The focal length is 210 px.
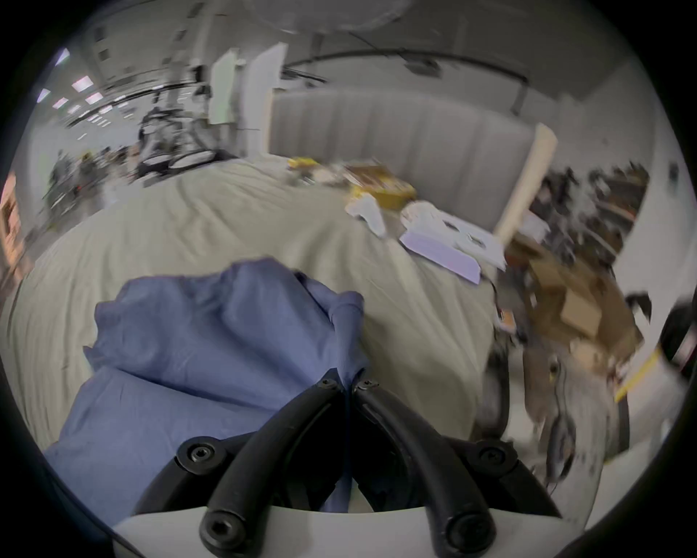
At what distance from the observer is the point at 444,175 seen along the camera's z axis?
499 millimetres

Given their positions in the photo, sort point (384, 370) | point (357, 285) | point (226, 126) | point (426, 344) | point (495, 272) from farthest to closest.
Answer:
point (226, 126) → point (495, 272) → point (357, 285) → point (426, 344) → point (384, 370)

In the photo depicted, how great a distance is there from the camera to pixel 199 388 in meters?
0.125

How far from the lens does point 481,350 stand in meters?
0.210

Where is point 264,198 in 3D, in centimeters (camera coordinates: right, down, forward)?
(-18.8, -18.1, 41.4)

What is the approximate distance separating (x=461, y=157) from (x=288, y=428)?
0.640 meters

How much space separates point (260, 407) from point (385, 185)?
49.0cm

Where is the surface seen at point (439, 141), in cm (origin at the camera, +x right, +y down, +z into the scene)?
(25.4, -38.7, 45.8)

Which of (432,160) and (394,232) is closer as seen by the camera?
(394,232)

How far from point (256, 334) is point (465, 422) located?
0.205m

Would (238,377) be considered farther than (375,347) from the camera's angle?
No

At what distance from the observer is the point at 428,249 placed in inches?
14.00

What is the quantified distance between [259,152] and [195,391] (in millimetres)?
1046

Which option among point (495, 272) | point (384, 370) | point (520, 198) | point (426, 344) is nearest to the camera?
point (384, 370)

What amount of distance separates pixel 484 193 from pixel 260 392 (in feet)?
2.086

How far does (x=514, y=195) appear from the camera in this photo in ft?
1.331

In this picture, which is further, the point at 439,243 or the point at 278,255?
the point at 439,243

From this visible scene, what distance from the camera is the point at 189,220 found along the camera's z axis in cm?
31.0

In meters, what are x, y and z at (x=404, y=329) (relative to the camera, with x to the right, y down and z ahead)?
(0.061, 0.054, 0.216)

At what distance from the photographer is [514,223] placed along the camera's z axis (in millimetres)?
427

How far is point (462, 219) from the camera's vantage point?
527 millimetres

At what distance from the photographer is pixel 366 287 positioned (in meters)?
0.258

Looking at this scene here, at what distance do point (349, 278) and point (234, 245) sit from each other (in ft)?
0.590
